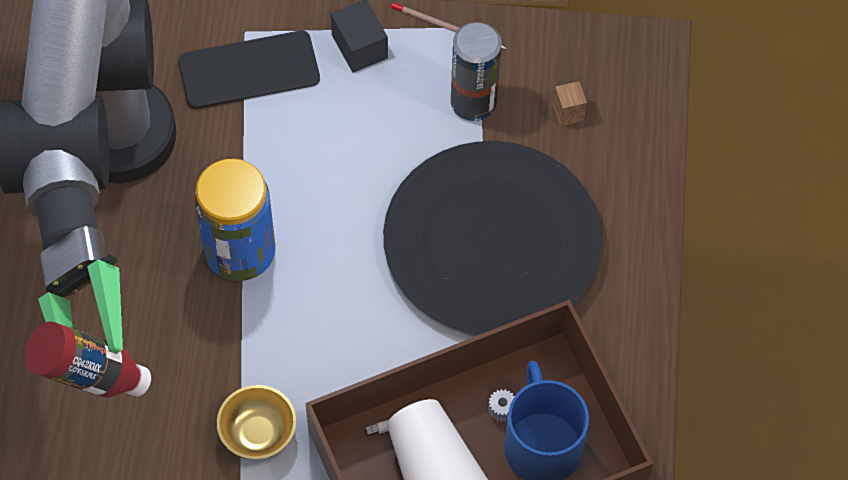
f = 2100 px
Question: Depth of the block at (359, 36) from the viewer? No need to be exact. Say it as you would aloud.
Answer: two hundred forty centimetres

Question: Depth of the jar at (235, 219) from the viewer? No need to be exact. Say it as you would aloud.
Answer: two hundred eighteen centimetres

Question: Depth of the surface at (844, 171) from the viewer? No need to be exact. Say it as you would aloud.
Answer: three hundred forty-one centimetres

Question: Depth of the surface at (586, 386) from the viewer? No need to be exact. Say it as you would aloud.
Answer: two hundred twenty-five centimetres

